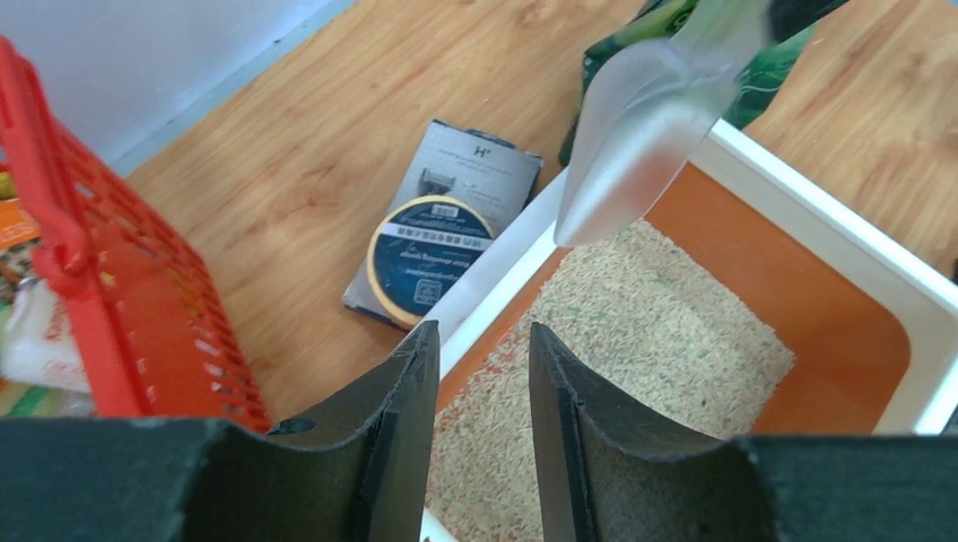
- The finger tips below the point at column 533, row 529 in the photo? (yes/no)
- No.
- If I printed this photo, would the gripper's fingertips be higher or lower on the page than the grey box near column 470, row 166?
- In the photo, the gripper's fingertips appear lower than the grey box near column 470, row 166.
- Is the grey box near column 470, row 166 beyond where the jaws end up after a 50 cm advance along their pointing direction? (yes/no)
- no
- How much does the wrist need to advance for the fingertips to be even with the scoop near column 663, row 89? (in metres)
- Still 0.088 m.
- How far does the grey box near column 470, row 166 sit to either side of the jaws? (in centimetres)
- My estimate is 1.6 cm left.
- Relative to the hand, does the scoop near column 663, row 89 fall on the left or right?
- Hmm, right.
